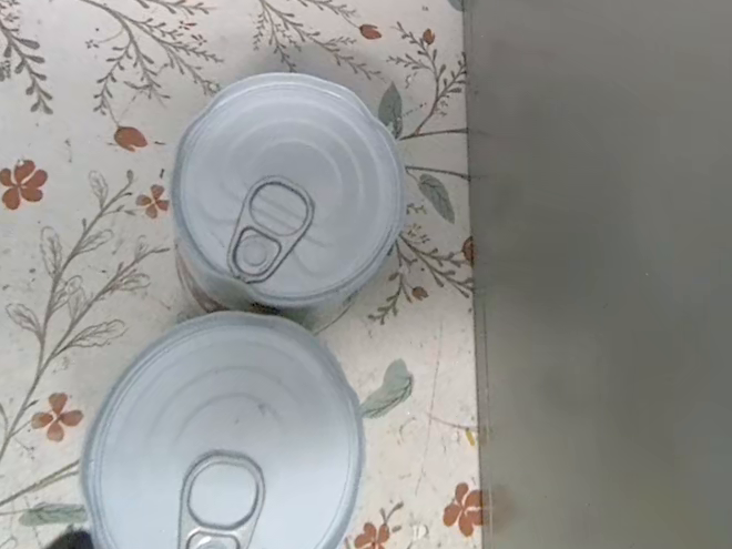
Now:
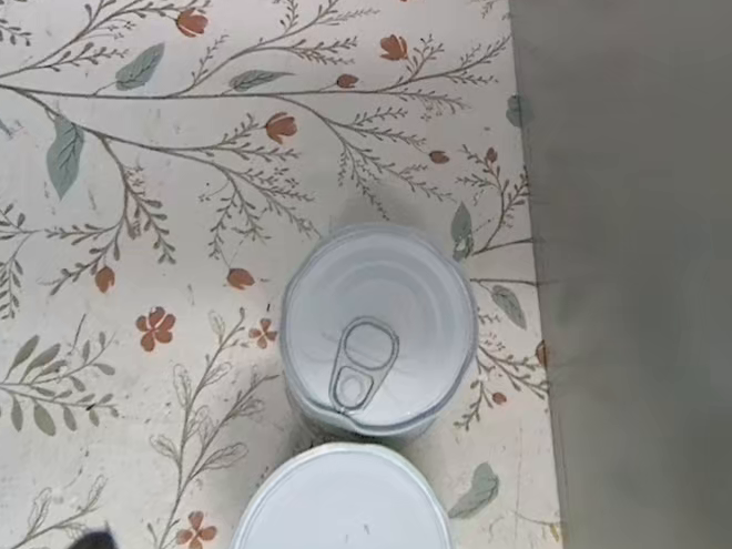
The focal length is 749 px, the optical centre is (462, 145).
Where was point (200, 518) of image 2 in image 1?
[62, 400]
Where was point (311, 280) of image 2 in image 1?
[215, 130]
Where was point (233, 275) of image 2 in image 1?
[122, 134]
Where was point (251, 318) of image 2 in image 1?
[140, 183]
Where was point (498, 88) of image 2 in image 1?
out of view
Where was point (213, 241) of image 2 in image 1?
[100, 93]
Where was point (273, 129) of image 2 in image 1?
out of view
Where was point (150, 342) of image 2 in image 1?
[14, 199]
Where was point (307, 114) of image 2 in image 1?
out of view
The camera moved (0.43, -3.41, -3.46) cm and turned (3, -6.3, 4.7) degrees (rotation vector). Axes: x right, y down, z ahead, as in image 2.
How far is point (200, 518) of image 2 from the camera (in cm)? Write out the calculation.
Same point in image 1: (62, 400)
Lens distortion: small, but non-square pixels can throw off triangulation
Depth by eye ~ 29.5 cm
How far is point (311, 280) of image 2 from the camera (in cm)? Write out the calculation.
Same point in image 1: (215, 130)
Lens distortion: small, but non-square pixels can throw off triangulation
Depth by eye ~ 28.3 cm
